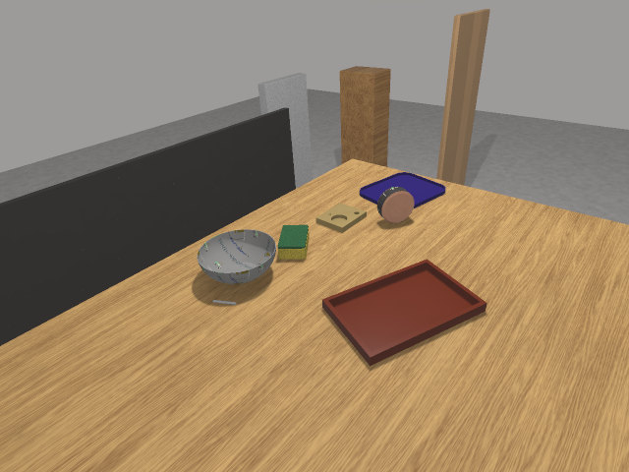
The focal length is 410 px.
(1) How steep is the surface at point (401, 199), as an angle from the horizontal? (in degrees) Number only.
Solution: 89
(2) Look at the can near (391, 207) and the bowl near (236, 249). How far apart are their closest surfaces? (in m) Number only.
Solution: 0.275
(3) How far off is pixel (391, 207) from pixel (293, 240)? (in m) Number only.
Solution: 0.250
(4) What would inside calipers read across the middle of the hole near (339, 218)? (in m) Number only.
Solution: 0.040
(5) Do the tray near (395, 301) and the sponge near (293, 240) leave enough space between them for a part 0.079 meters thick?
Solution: Yes.
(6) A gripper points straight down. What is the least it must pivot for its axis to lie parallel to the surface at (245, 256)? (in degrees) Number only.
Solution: 53
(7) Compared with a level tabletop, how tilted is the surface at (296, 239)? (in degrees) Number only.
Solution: 0
